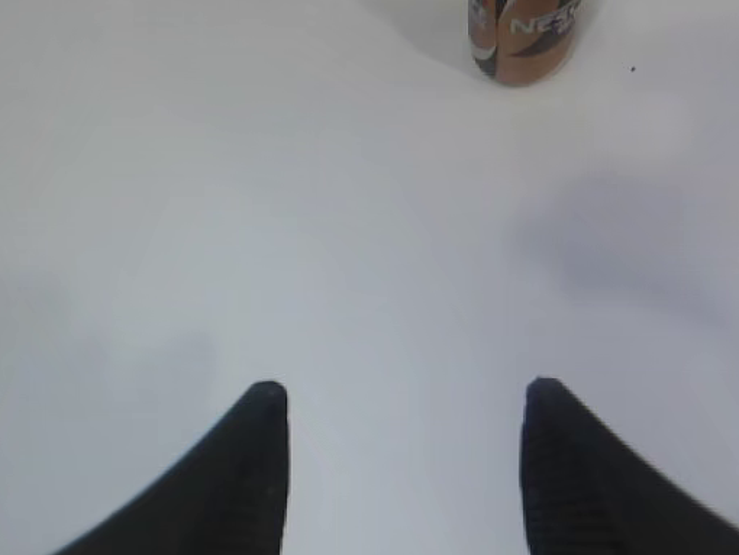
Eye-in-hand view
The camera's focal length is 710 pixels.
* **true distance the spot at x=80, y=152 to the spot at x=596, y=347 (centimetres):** 31.5
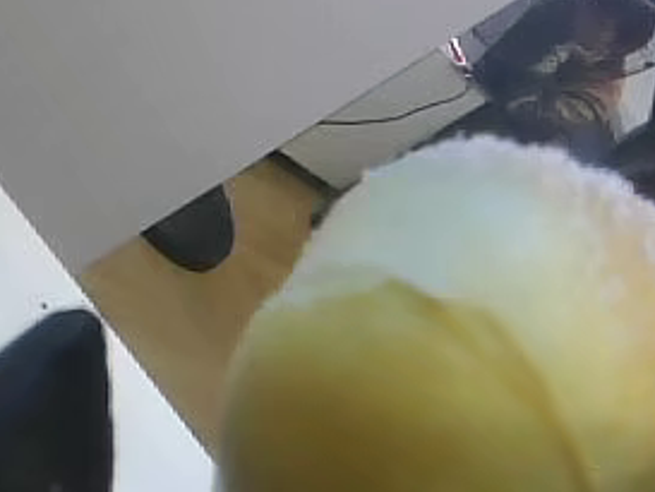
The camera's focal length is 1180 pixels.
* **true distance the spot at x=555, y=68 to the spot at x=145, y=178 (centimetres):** 152.6
